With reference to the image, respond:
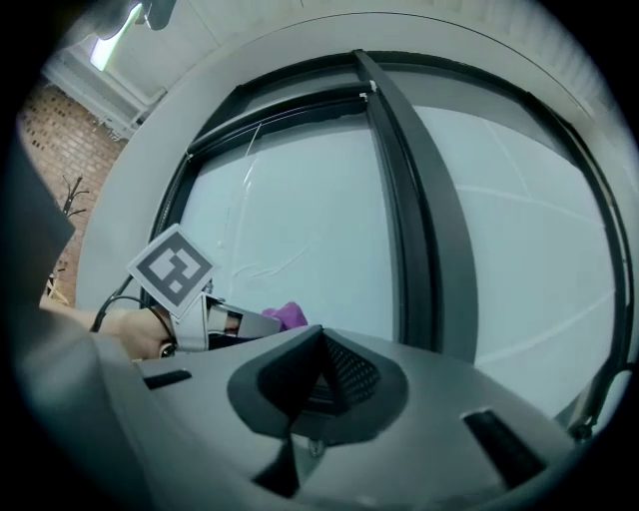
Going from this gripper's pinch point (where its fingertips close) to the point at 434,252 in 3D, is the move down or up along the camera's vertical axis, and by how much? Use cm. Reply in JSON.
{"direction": "up", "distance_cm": 5.6}

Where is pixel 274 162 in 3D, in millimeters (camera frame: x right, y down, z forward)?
(-149, -295, 426)

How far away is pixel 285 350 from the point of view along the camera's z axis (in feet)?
0.236

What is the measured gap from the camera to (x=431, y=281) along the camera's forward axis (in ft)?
0.572

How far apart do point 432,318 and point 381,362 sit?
16.1 cm

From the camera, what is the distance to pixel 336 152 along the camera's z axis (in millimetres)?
382

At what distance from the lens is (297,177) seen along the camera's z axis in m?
0.387

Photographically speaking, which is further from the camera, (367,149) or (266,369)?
(367,149)

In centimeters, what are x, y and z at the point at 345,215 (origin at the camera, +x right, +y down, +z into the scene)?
(5.6, -8.8, 32.6)

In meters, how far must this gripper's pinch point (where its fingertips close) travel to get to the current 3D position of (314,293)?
0.193

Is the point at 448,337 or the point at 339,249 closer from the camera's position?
the point at 448,337

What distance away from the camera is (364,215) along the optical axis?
12.43 inches

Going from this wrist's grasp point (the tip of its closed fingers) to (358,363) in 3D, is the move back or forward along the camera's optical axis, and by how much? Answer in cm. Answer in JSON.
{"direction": "back", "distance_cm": 4.0}

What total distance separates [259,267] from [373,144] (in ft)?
1.498

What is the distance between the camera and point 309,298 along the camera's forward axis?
11.69 inches

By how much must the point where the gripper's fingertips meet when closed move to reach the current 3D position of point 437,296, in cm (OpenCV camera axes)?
(16.1, 0.3, 5.9)

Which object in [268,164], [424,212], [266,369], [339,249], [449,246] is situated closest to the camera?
[266,369]

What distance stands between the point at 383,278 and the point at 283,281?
209mm

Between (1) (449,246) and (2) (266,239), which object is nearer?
(1) (449,246)

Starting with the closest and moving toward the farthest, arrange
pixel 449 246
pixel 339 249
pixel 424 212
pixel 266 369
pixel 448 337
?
pixel 266 369
pixel 448 337
pixel 449 246
pixel 424 212
pixel 339 249

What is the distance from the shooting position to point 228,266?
1.224 ft

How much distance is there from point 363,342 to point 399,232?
7.59 inches

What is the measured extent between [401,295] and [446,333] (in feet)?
0.272

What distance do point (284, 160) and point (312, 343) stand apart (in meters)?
0.493

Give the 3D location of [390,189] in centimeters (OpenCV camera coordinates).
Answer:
(13.0, -12.1, 25.1)

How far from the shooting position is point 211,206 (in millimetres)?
457

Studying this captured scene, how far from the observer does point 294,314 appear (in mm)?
212
